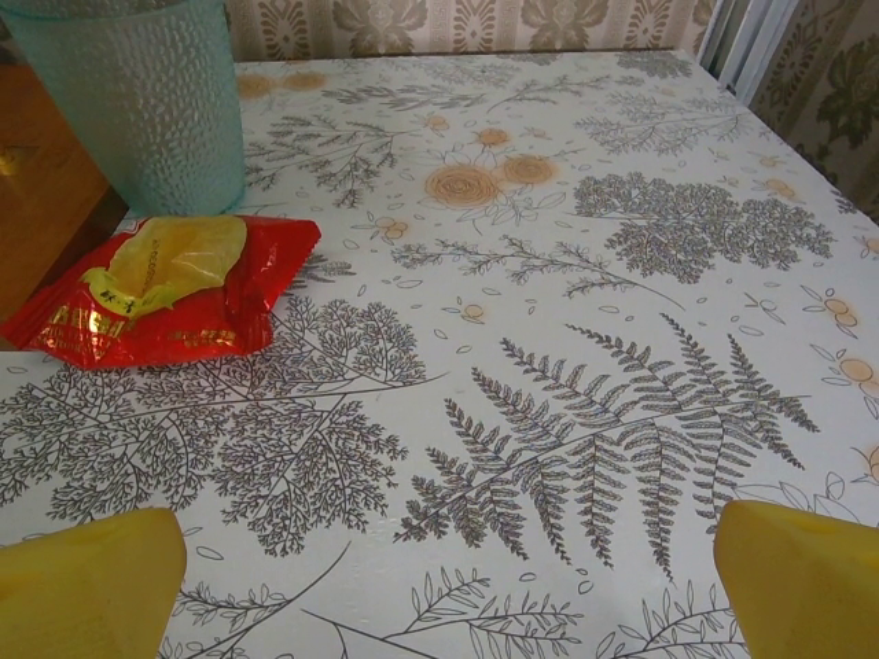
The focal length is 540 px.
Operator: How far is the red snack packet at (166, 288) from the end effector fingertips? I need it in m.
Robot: 0.154 metres
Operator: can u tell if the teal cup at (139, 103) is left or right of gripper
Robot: left
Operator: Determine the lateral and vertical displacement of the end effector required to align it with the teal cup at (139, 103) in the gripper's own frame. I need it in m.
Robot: 0.114 metres left / 0.064 metres up
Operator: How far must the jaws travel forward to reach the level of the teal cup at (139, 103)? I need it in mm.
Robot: 147 millimetres
